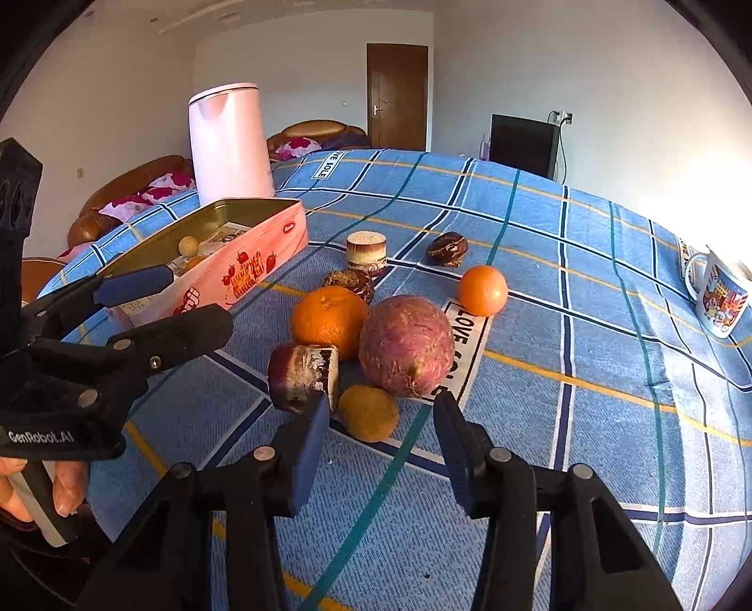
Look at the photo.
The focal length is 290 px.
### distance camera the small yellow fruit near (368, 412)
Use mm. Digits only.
121

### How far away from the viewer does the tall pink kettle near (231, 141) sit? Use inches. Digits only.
12.9

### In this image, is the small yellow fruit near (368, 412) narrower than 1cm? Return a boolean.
false

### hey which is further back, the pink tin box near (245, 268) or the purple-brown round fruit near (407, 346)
pink tin box

